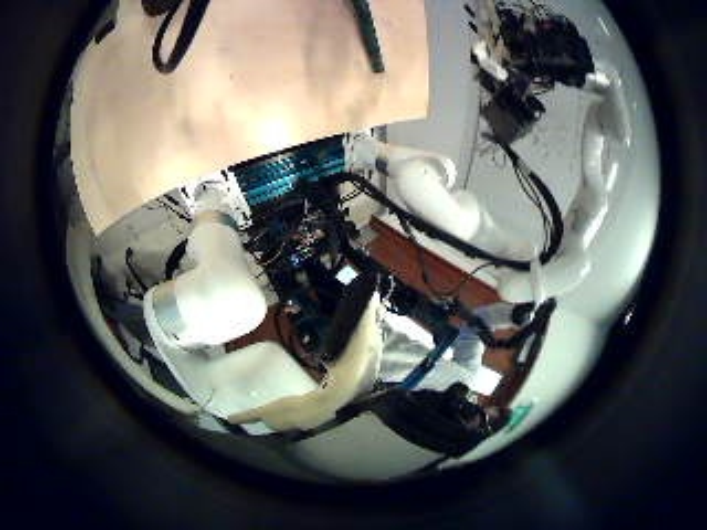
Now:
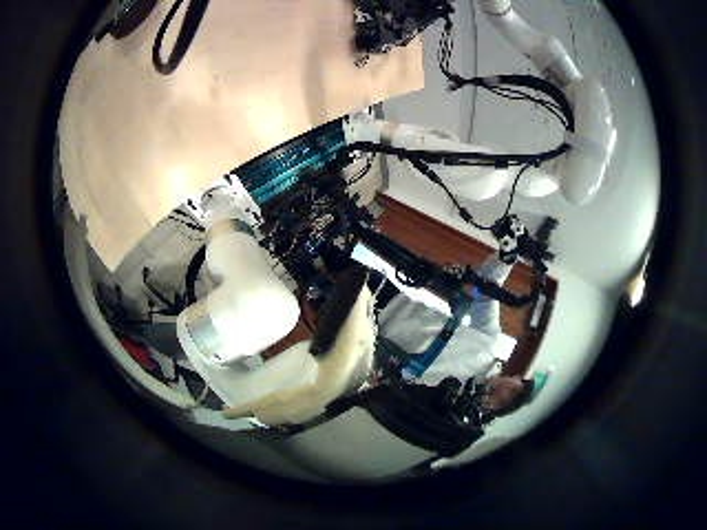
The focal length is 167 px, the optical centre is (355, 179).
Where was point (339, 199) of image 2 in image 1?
[331, 215]
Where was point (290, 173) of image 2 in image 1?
[285, 181]
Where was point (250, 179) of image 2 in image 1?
[246, 180]
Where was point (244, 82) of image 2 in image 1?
[255, 86]
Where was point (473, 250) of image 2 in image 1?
[464, 284]
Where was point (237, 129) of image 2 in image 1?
[241, 128]
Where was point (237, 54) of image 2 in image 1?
[253, 58]
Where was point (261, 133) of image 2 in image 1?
[262, 137]
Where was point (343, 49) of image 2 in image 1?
[352, 70]
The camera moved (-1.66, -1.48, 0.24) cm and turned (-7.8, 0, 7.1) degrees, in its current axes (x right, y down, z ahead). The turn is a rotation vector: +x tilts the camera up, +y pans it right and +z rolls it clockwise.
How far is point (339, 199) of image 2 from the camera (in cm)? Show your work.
In image 1: (331, 215)
Lens distortion: small
With the camera's turn undone = (331, 215) rotated by (7.8, 0, -7.1) degrees = (335, 194)
Parallax in y = 194 - 199 = -5 px, too small to triangulate
Depth ~ 38.5 cm
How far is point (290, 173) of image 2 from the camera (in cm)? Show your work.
In image 1: (285, 181)
Lens distortion: small
With the camera's turn undone = (285, 181) rotated by (7.8, 0, -7.1) degrees = (284, 167)
Parallax in x = 284 - 290 = -6 px, too small to triangulate
Depth ~ 43.6 cm
